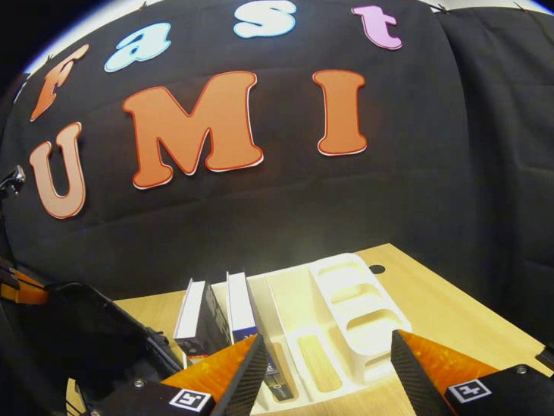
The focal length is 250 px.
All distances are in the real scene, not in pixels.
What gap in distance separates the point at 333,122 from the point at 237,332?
1.956 ft

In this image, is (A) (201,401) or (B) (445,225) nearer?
(A) (201,401)

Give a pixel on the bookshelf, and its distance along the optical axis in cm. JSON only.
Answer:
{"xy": [355, 309], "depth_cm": 33.3}

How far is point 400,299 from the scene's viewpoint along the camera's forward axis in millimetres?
491

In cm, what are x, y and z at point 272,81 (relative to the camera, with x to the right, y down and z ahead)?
(-2.7, -37.2, 55.1)

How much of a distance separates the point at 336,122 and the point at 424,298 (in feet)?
1.865

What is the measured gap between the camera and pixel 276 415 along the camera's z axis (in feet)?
0.840

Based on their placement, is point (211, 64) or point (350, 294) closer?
point (350, 294)

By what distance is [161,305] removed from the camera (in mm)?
645

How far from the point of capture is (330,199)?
2.244 feet

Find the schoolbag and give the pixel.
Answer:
(89, 327)

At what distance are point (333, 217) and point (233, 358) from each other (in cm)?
63.1

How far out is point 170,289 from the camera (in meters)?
0.704

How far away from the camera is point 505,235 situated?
1.900ft

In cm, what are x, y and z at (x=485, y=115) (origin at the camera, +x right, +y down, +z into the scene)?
(68.6, -40.4, 54.7)

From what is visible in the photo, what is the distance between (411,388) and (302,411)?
0.330 m

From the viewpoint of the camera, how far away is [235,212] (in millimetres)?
650

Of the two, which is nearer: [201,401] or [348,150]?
[201,401]

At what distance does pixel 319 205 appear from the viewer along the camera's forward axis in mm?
683
